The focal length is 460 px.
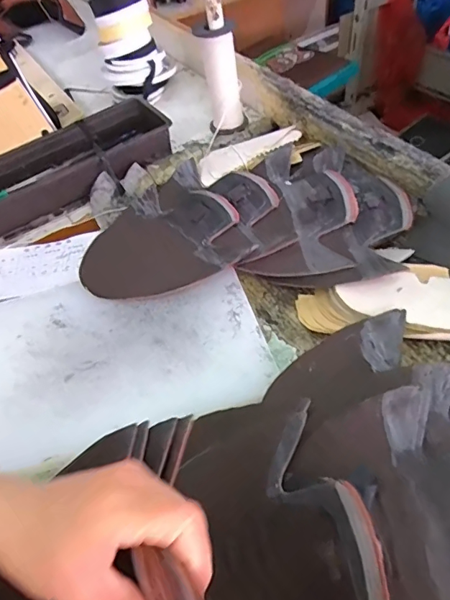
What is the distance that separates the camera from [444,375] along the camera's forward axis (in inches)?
14.30

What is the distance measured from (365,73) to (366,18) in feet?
0.85

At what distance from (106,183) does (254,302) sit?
0.30m

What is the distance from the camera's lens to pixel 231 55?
2.072 ft

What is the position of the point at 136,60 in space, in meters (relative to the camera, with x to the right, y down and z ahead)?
(-0.152, -0.413, 0.788)

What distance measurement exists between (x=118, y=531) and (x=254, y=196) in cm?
41.8

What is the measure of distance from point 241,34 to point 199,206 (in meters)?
2.06

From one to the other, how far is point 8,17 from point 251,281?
1167 mm

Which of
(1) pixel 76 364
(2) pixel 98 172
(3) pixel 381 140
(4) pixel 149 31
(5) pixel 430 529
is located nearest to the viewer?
(5) pixel 430 529

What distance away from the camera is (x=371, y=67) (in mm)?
2217

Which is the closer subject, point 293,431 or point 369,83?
point 293,431

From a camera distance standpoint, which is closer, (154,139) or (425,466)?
(425,466)

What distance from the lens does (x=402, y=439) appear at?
320 millimetres

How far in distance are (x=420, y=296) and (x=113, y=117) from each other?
0.54m

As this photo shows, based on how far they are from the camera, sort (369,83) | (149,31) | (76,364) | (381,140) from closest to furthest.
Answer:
(76,364)
(381,140)
(149,31)
(369,83)

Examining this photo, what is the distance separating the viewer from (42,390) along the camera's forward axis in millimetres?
413

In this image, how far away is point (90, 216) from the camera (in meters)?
0.64

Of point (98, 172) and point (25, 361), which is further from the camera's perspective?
point (98, 172)

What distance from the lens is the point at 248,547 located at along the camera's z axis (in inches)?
11.43

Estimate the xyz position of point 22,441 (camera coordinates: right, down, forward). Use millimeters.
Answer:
(-167, 117, 379)

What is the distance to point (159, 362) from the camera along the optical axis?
41.3 centimetres

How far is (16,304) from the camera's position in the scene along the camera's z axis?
49.4 cm

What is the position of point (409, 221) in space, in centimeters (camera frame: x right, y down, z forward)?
(19.2, -8.1, 47.7)
